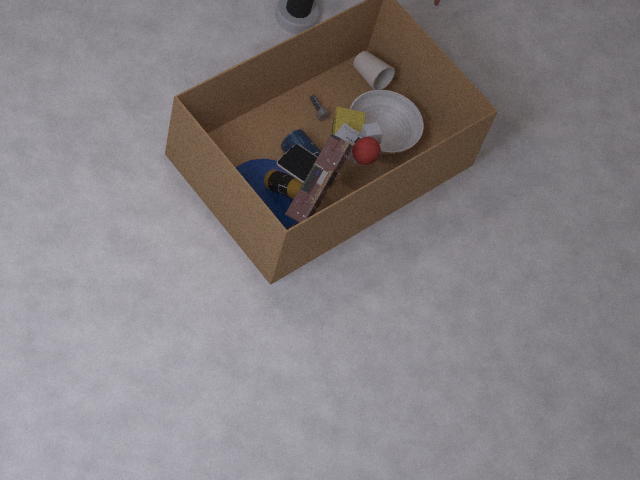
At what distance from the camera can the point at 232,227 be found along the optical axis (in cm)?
327.8

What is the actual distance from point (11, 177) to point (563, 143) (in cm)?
130.4

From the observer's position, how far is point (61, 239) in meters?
3.226

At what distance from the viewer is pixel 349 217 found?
3.252m

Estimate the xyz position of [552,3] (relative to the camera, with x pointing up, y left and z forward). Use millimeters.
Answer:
(605, -594, 3838)

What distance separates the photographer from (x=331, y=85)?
11.712ft

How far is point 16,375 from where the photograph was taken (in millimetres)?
3045

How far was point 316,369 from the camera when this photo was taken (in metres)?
3.173

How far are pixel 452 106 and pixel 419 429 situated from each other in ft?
2.566

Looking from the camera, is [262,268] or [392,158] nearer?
[262,268]

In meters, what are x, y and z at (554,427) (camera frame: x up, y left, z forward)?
(-0.400, -0.500, 3.203)

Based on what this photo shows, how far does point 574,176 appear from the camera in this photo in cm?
356.2

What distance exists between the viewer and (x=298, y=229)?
3.107 m

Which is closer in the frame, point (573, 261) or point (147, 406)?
point (147, 406)

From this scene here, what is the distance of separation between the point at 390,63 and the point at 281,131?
331 millimetres

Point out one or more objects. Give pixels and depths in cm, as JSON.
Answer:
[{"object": "bottle", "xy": [282, 183], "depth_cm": 330.4}, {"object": "box", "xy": [319, 179], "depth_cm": 319.4}]

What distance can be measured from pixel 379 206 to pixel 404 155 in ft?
0.742

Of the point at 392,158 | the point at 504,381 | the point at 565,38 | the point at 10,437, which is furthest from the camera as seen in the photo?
the point at 565,38
